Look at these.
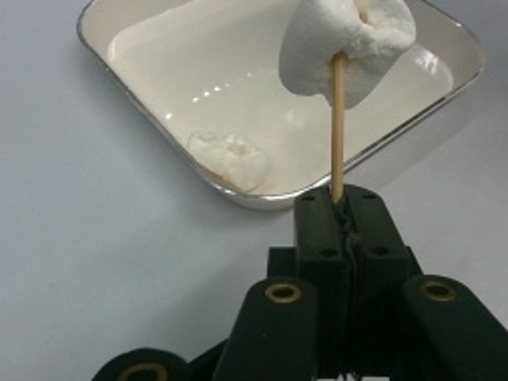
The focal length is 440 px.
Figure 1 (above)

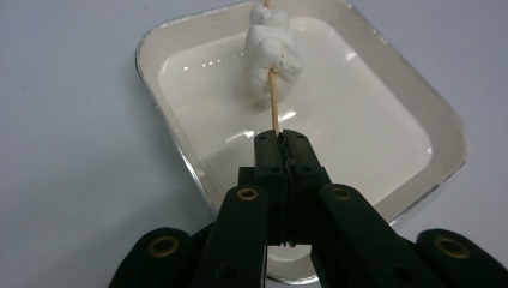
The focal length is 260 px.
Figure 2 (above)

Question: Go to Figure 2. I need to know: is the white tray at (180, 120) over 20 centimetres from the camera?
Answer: nope

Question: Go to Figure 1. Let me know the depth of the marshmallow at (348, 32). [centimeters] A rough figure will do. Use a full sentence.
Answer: The distance between the lens and the marshmallow at (348, 32) is 10 centimetres.

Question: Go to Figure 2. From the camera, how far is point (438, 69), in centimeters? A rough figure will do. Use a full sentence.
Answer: The photo places point (438, 69) at a depth of 20 centimetres.

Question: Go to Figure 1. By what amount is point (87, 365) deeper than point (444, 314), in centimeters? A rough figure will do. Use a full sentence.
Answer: Compared with point (444, 314), point (87, 365) is farther from the lens by 8 centimetres.

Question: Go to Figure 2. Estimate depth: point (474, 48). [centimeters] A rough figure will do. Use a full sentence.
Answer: From the lens, point (474, 48) is about 22 centimetres away.

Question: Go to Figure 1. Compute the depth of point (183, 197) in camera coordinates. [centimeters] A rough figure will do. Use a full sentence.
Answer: Point (183, 197) sits 18 centimetres from the camera.

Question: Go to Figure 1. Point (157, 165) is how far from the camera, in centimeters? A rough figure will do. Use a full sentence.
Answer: The photo places point (157, 165) at a depth of 19 centimetres.

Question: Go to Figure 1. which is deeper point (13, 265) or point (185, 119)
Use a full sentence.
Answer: Of point (13, 265) and point (185, 119), the one sitting further away is point (185, 119).

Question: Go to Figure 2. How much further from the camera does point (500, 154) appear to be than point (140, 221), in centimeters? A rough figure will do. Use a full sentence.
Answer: The distance from the camera to point (500, 154) exceeds that to point (140, 221) by 5 centimetres.

